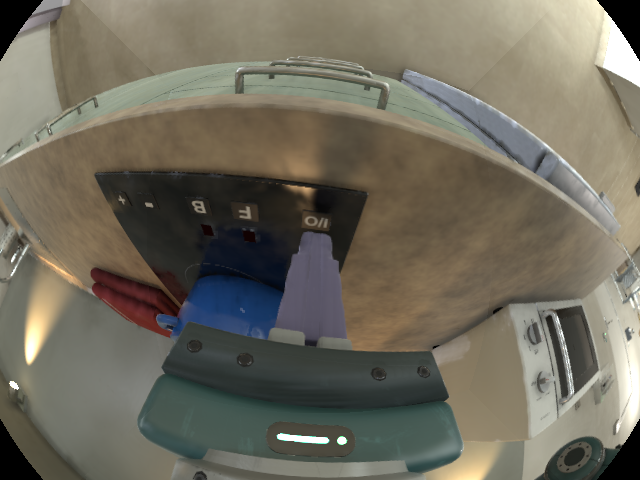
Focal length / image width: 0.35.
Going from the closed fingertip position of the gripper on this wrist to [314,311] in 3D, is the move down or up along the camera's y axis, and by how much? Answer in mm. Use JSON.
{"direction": "down", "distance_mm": 27}

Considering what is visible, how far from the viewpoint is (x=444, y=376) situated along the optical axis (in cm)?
39.3

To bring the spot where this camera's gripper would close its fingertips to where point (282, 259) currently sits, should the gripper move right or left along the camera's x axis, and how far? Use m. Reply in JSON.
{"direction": "left", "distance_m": 0.035}

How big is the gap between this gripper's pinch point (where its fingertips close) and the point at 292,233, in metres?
0.034

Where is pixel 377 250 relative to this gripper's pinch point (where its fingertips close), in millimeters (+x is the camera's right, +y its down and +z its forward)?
(59, 8, 42)

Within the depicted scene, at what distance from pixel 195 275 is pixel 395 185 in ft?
0.903

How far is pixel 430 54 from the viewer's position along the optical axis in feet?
2.033

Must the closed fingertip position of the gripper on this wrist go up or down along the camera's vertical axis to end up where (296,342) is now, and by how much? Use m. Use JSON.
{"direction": "down", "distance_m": 0.032}

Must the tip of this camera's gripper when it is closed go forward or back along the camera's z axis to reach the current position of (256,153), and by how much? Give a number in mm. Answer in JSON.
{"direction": "back", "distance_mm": 27}

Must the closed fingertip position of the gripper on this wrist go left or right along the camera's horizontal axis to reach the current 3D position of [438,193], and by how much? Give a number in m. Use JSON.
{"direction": "right", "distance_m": 0.096}

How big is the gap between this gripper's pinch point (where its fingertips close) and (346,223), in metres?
0.032

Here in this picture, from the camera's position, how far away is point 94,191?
0.550 ft

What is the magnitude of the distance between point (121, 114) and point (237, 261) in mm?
199

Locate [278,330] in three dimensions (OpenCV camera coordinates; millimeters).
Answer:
(-14, 32, 72)

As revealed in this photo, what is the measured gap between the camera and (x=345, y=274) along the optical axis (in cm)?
24.6

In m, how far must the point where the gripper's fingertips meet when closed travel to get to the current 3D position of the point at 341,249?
0.044

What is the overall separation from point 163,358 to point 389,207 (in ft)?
2.362

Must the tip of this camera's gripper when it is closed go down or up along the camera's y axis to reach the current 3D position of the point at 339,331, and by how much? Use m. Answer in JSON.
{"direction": "down", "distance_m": 0.033}

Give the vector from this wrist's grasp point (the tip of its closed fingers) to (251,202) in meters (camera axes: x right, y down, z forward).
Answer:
(-0.051, -0.032, 0.001)

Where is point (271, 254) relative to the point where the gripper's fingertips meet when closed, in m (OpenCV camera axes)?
(-0.046, 0.012, 0.051)
